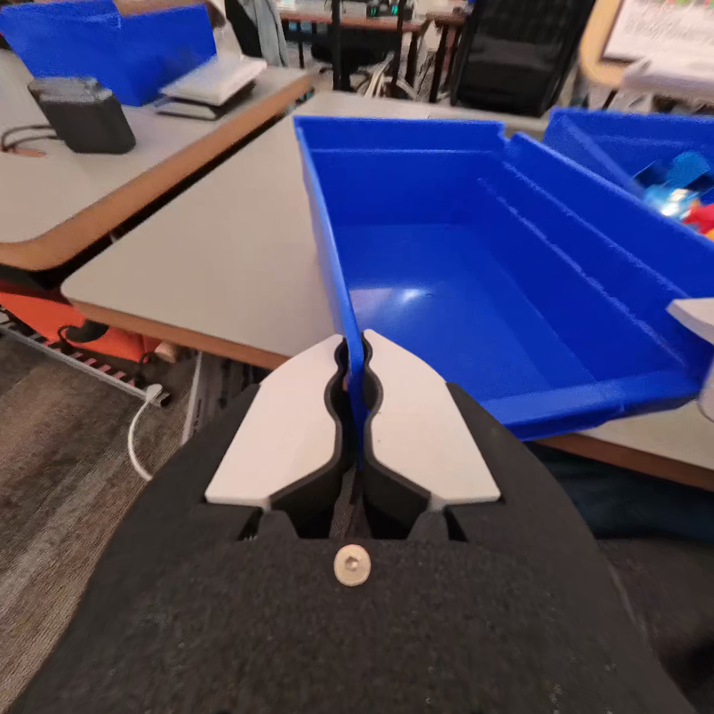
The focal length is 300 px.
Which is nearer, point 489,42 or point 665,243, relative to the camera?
point 665,243

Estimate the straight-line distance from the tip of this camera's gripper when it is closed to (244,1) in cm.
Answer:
147.6

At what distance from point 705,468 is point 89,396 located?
1393mm

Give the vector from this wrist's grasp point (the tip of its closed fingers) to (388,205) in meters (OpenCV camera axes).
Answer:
(0.036, -0.158, 0.190)

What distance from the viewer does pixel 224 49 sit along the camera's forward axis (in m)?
0.952

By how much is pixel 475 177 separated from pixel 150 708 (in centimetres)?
39.6

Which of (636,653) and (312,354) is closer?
(636,653)

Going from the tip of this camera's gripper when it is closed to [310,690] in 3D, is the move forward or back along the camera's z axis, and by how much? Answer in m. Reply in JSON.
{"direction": "back", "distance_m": 0.106}

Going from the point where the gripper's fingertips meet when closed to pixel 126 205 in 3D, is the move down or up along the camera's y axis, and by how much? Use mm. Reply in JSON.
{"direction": "up", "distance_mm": 175}

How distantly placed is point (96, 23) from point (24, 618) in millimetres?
1162

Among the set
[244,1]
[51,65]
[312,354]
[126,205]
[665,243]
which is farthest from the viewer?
[244,1]

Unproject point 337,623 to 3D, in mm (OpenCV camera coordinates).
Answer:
(-3, 38, 43)

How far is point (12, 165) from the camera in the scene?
14.87 inches

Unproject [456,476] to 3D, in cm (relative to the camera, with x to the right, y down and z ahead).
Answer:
(2.2, 2.7, 6.7)

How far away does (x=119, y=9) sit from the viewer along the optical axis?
650 millimetres

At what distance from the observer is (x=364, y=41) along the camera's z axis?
1.941m

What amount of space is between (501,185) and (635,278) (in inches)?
6.38

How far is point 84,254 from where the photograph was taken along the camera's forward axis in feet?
1.189

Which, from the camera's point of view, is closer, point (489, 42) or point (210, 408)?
point (210, 408)

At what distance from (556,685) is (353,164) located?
0.349m

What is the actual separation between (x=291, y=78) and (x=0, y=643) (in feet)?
4.560

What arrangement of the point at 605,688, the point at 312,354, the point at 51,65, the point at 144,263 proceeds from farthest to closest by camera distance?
the point at 51,65, the point at 144,263, the point at 312,354, the point at 605,688

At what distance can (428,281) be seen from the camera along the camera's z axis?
0.289m

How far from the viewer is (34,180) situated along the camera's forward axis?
0.357 m

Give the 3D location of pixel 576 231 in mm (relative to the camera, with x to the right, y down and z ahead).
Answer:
(167, -96, 229)

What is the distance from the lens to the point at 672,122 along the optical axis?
36.0 cm

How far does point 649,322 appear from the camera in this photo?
189 millimetres
